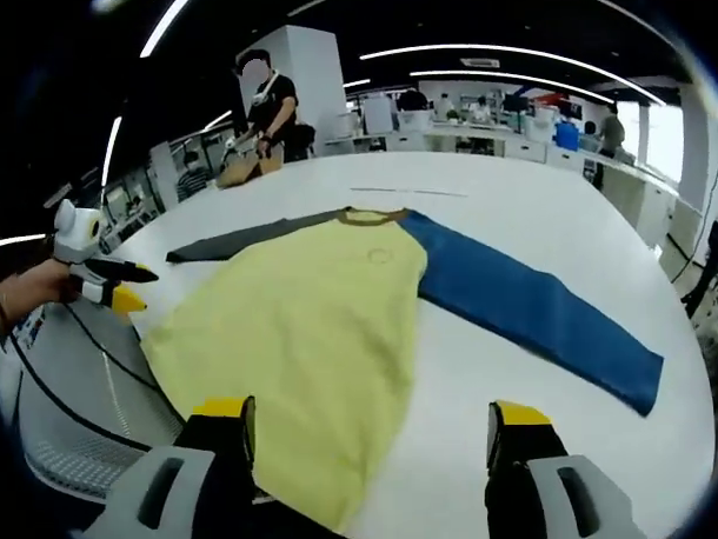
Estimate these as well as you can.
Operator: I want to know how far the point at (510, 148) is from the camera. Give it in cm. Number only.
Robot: 176.5
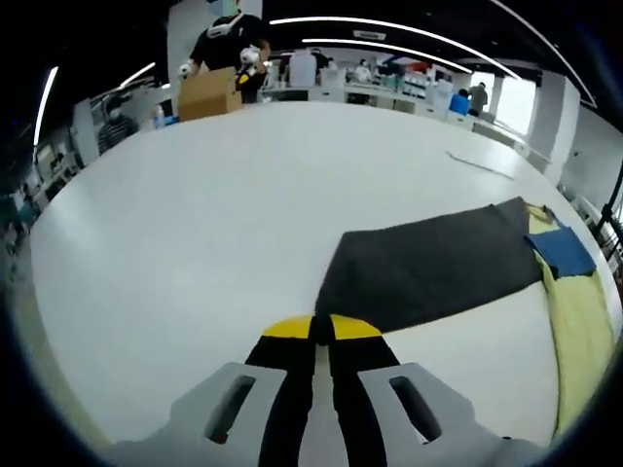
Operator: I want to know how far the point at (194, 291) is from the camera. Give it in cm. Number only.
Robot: 15.0
